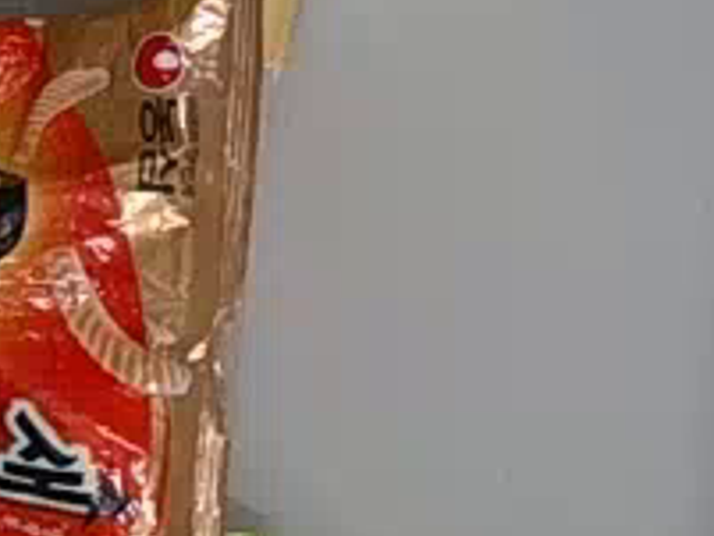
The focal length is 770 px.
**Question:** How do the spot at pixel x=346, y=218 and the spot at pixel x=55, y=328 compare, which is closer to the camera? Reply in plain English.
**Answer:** That's the spot at pixel x=55, y=328.

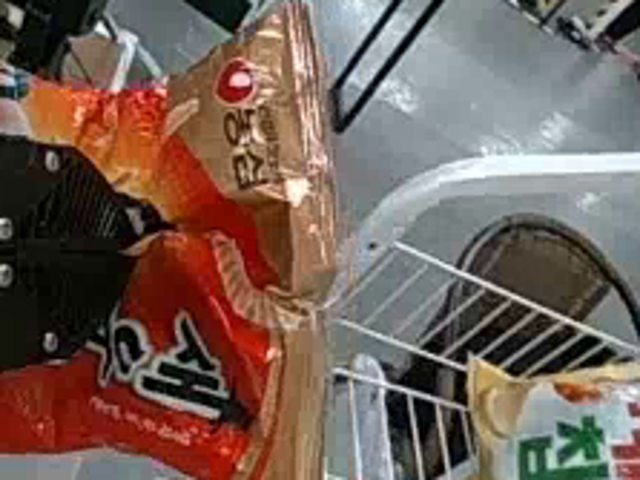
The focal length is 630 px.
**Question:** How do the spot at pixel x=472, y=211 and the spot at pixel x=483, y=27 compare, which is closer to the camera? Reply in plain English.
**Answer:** That's the spot at pixel x=472, y=211.

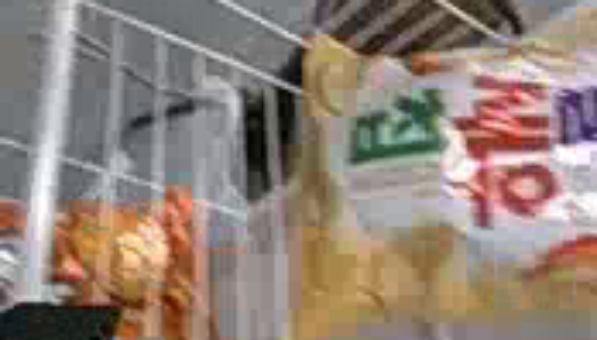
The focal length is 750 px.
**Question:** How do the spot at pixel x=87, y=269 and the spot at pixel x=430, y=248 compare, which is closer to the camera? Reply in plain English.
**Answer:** That's the spot at pixel x=430, y=248.

